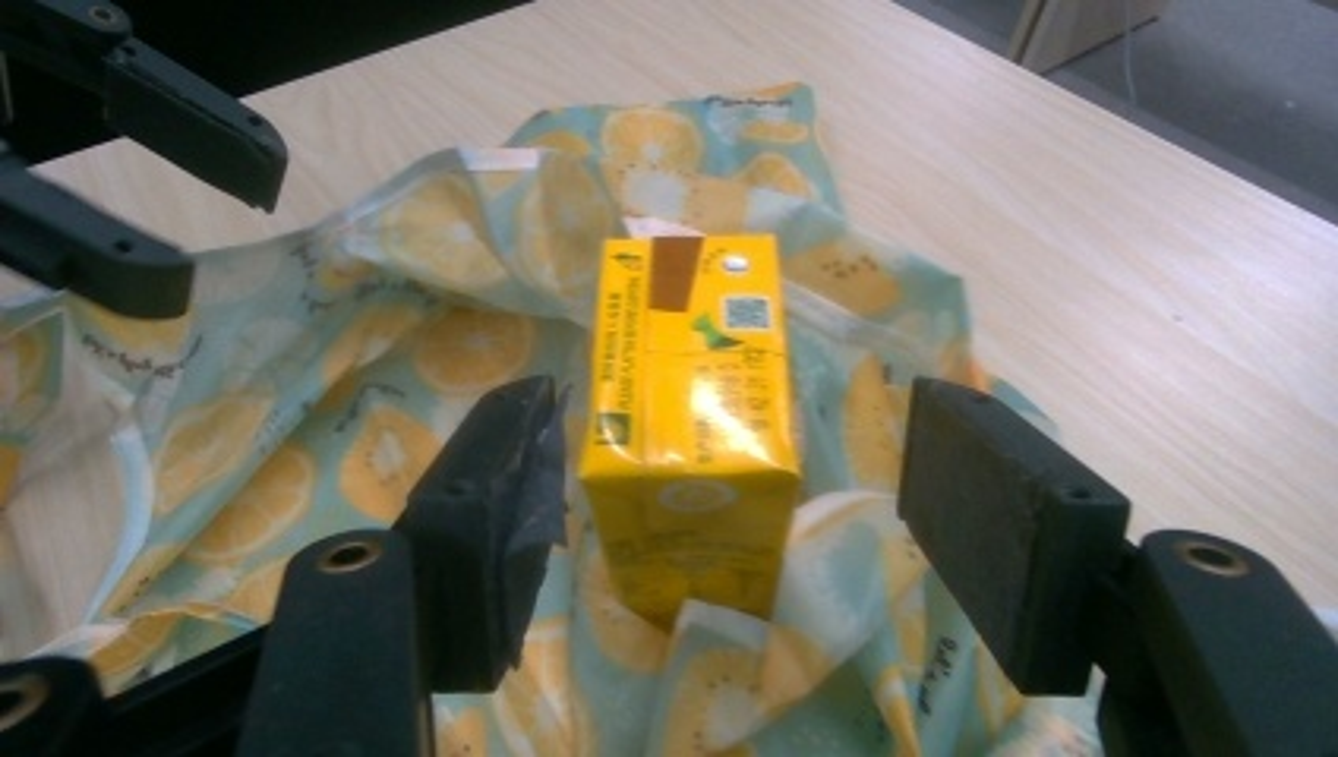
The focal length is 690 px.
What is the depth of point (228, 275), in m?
0.247
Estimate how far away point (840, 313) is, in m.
0.182
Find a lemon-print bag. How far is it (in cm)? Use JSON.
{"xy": [285, 402], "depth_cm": 24.4}
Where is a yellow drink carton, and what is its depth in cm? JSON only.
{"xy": [689, 462], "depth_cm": 12.4}
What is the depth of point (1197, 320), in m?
0.294
